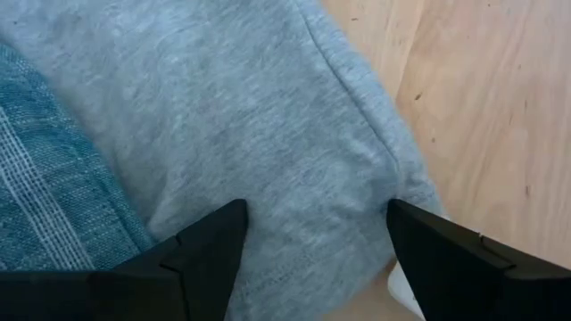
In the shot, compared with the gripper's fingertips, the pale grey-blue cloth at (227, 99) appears higher.
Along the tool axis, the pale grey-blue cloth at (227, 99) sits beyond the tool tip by 1.3 cm.
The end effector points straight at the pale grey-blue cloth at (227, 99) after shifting 3.3 cm left and 4.1 cm up.
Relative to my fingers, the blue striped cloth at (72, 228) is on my left.
